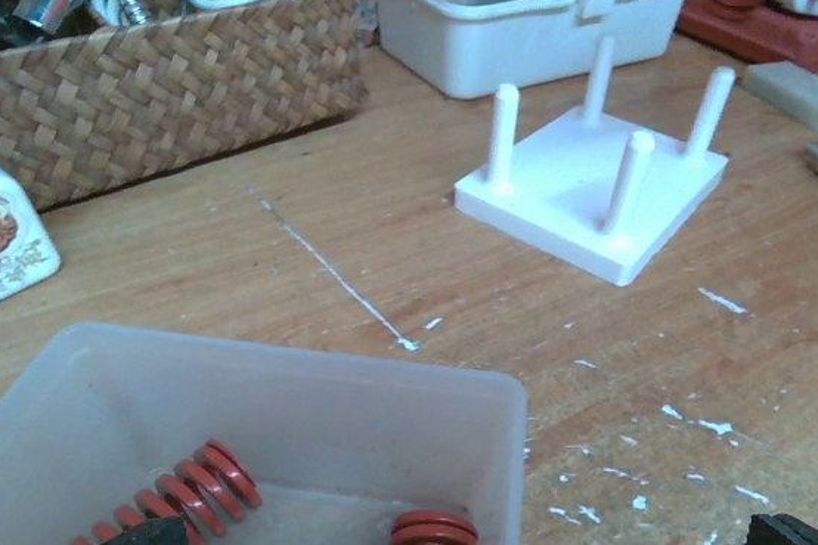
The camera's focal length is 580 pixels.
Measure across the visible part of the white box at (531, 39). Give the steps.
Real size ≈ 26.8 cm
Edges: (381, 39), (668, 39)
Apparent size = 668 - 381 = 287 px
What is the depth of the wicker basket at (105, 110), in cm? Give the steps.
Real size ≈ 7.8 cm
Edges: (157, 23), (186, 162)
Apparent size = √((186 - 157)² + (162 - 23)²) = 142 px
Distance from the camera = focal length · real size / apparent size = 580 · 7.8 / 142 = 31.9 cm
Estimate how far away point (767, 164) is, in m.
0.42
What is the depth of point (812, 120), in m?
0.47
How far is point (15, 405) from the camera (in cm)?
15.6
